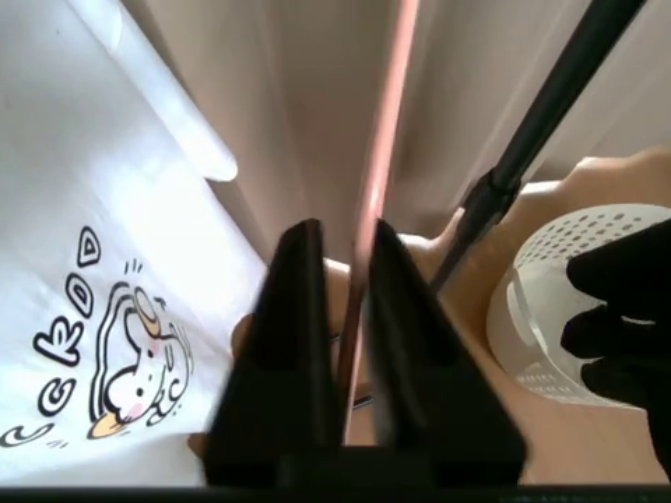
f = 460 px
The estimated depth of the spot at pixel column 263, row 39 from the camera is forty-six centimetres.
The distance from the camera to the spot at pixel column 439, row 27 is fifty-eight centimetres.
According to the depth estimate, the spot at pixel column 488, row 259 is one hundred twenty-one centimetres from the camera.
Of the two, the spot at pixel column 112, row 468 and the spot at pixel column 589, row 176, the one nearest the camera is the spot at pixel column 112, row 468.
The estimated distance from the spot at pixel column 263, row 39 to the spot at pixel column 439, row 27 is twenty-four centimetres.
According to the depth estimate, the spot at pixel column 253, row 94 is fifty-one centimetres from the camera.
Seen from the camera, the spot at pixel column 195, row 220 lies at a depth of fifty-two centimetres.
